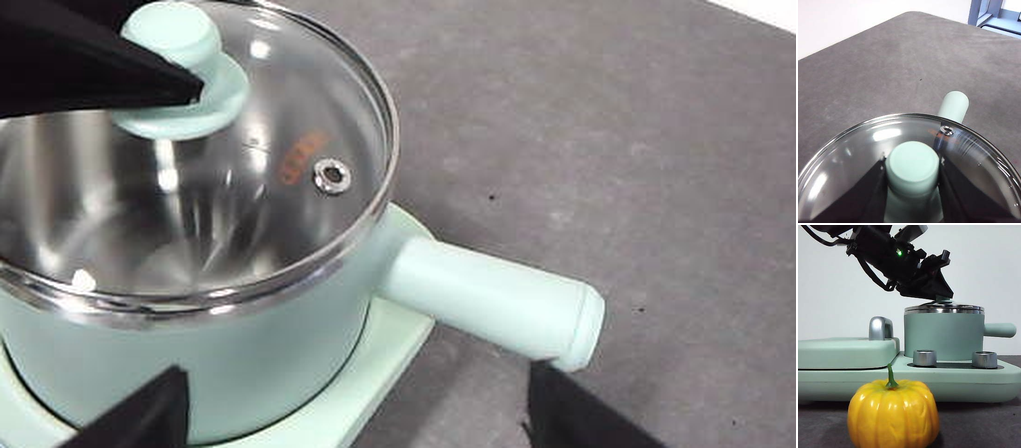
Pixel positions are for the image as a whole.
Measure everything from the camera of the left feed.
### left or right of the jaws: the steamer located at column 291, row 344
left

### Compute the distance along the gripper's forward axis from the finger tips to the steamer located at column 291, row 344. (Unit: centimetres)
13.5

